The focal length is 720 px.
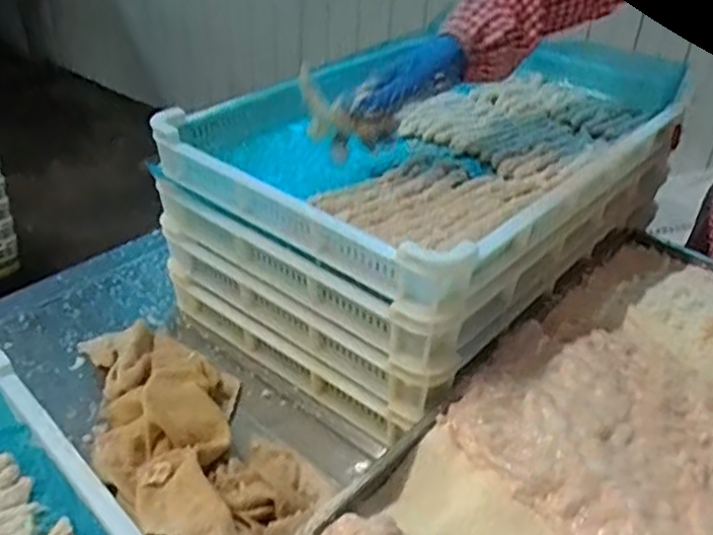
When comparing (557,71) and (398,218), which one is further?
(557,71)

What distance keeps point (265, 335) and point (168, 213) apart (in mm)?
175

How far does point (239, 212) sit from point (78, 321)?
28.6 centimetres

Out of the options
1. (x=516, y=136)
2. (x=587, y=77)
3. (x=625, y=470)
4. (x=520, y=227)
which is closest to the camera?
(x=625, y=470)

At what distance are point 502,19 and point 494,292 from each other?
281 millimetres

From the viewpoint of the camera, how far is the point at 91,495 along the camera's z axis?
24.74 inches

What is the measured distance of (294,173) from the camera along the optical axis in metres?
0.796

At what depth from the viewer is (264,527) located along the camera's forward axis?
1.981 feet

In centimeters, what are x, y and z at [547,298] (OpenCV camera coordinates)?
(21.2, 3.4, 80.2)

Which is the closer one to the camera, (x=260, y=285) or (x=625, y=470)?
(x=625, y=470)

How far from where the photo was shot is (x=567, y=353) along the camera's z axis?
0.689 m

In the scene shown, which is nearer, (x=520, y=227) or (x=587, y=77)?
(x=520, y=227)

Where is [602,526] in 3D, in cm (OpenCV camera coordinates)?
(18.6, 19.6, 54.7)

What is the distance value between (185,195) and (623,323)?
1.615 ft

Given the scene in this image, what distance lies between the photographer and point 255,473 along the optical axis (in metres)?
0.646

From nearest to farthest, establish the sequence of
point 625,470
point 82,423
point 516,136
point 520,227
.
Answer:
point 625,470
point 520,227
point 82,423
point 516,136

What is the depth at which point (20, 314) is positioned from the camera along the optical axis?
877 millimetres

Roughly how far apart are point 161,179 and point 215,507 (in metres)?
0.366

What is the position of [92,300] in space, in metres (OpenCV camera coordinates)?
(-0.332, 0.041, 0.908)

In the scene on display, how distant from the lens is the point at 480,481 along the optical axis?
1.931 ft

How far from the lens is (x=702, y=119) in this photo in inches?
73.01

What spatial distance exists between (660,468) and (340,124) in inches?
17.25

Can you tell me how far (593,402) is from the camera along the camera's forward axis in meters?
0.637
